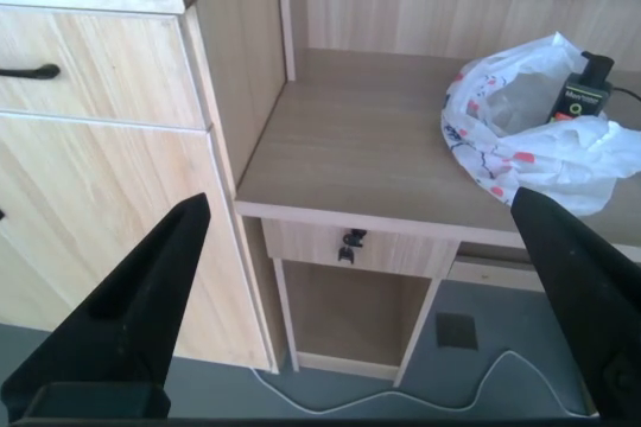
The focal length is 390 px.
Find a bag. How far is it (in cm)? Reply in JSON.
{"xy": [564, 159], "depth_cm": 47.5}
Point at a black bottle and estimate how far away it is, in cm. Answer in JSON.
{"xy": [585, 93], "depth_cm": 55.3}
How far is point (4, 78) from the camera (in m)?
0.434
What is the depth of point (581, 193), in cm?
51.5
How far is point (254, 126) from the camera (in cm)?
58.1
